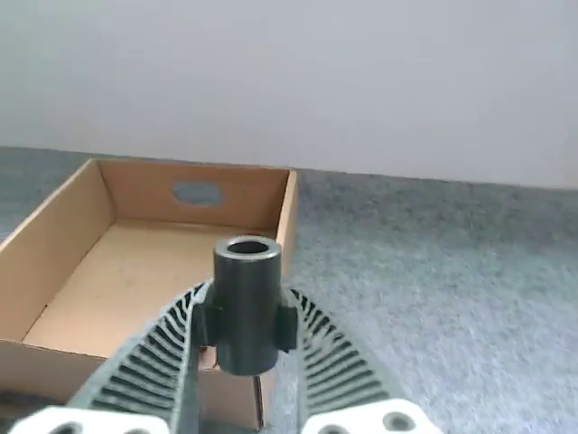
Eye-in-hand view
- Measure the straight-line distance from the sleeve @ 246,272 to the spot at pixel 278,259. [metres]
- Just about 0.010 metres.
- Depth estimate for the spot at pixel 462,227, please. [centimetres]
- It's 38.5 centimetres away.
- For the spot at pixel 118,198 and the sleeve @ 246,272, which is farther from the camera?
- I think the spot at pixel 118,198.
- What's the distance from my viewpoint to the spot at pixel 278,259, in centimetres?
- Maybe 11.3 centimetres.
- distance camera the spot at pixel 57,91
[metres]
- The spot at pixel 57,91 sits about 0.475 metres away.
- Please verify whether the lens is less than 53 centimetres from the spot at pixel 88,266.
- Yes
